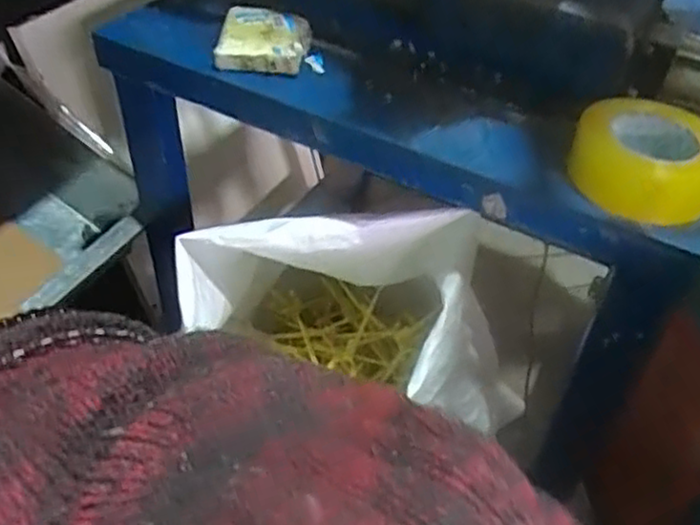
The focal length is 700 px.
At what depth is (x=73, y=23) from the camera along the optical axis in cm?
100.5

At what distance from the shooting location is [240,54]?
702 millimetres

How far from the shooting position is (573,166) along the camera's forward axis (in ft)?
2.012

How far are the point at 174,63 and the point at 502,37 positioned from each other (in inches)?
13.54

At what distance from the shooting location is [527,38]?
0.677 metres

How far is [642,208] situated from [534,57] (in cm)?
18.7

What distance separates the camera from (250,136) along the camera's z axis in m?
1.304

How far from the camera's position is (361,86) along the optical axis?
0.717 meters

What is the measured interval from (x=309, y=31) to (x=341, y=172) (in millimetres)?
669

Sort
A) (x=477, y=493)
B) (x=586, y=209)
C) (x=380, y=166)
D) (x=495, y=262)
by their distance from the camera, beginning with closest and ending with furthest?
(x=477, y=493) → (x=586, y=209) → (x=380, y=166) → (x=495, y=262)

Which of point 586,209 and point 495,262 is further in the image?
point 495,262

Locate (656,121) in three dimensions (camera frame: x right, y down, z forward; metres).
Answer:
(0.278, -0.128, 0.622)

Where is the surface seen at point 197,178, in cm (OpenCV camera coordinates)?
(-29.2, -16.2, 137.1)

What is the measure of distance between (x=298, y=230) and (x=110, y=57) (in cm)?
26.6

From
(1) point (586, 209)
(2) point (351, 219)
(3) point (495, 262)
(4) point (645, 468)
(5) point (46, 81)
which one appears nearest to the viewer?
(1) point (586, 209)

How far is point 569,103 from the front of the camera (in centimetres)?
65.1

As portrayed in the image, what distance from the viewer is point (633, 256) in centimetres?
58.4

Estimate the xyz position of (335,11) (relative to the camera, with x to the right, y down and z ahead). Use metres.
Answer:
(-0.015, -0.274, 0.773)

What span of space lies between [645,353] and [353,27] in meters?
0.511

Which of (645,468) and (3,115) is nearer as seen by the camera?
(645,468)

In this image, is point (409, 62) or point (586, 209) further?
point (409, 62)

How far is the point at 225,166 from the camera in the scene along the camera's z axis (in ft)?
4.465

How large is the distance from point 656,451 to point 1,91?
98.0cm
